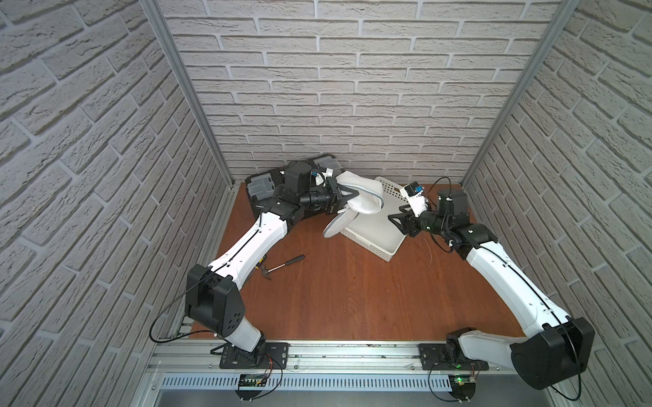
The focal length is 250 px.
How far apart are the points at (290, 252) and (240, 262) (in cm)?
52.0
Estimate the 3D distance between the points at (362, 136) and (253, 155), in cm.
51.5
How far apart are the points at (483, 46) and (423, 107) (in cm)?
25.0
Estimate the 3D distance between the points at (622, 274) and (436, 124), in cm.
71.8
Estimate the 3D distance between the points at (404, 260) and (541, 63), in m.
0.81
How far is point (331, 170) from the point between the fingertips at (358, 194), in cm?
11.5
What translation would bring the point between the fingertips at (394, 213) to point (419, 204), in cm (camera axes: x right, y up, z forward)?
4.2, 2.8, -10.7
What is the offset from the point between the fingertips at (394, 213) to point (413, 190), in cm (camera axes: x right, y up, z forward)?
2.3, 6.3, -12.2
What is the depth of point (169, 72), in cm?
81.1
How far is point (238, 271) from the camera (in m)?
0.46
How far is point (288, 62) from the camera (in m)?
0.83
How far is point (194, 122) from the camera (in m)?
0.97
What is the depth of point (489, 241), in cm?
53.1
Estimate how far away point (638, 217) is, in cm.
54.1
